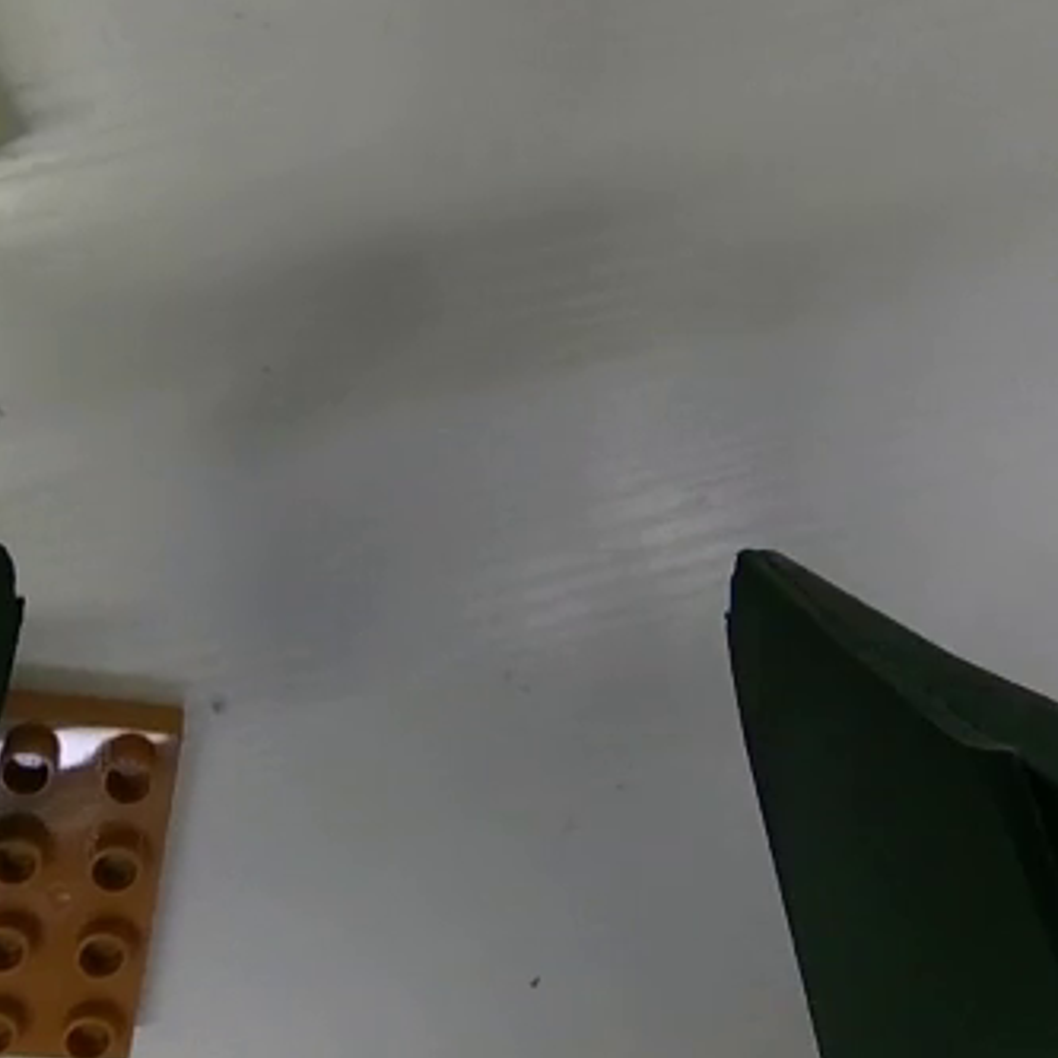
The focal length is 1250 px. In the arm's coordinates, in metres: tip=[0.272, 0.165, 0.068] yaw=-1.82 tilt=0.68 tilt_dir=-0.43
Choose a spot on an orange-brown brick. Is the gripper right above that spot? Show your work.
Orange-brown brick: pixel (71, 875)
Spot straight below the gripper: (333, 462)
Offset right in the picture ~ -0.045 m
Offset up in the picture ~ -0.066 m
Picture right, in the arm's axes = (cos(yaw), sin(yaw)) = (cos(-1.82), sin(-1.82)) = (-0.247, -0.969)
Picture up, in the arm's axes = (-sin(yaw), cos(yaw)) = (0.969, -0.247)
Move = offset right * picture right + offset up * picture up = -0.045 * (-0.247, -0.969) + (-0.066) * (0.969, -0.247) = (-0.053, 0.060) m
Target = tip + move = (0.272, 0.165) + (-0.053, 0.060) = (0.219, 0.225) m
Length of the move = sqrt((-0.053)**2 + 0.060**2) = 0.080 m
Lined up (within 0.02 m)? 0.080 >= 0.02, so no
